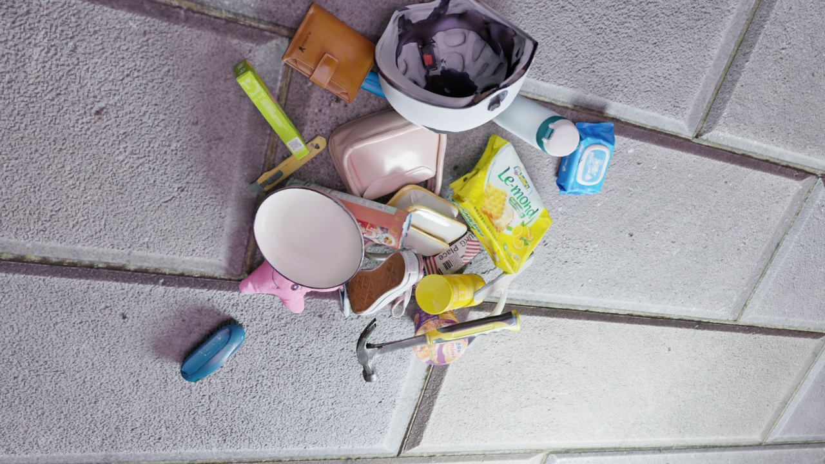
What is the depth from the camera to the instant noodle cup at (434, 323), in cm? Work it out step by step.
Edge pixels: (443, 312), (443, 365)
Real span across the view ≈ 10.9 cm
Apparent span = 365 - 312 = 53 px
Focal length ≈ 590 px
Depth = focal length * real span / apparent span = 590 * 10.9 / 53 = 121.3 cm
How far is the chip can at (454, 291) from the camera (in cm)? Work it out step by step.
Edge pixels: (416, 286), (484, 285)
Real span across the view ≈ 13.2 cm
Apparent span = sqrt((484 - 416)^2 + (286 - 285)^2) = 68 px
Depth = focal length * real span / apparent span = 590 * 13.2 / 68 = 114.5 cm
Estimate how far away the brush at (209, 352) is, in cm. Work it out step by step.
Edge pixels: (183, 378), (242, 327)
Real span across the view ≈ 14.4 cm
Apparent span = sqrt((242 - 183)^2 + (378 - 327)^2) = 78 px
Depth = focal length * real span / apparent span = 590 * 14.4 / 78 = 108.9 cm
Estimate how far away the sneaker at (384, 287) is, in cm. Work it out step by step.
Edge pixels: (347, 282), (417, 282)
Real span across the view ≈ 12.9 cm
Apparent span = 417 - 347 = 70 px
Depth = focal length * real span / apparent span = 590 * 12.9 / 70 = 108.7 cm
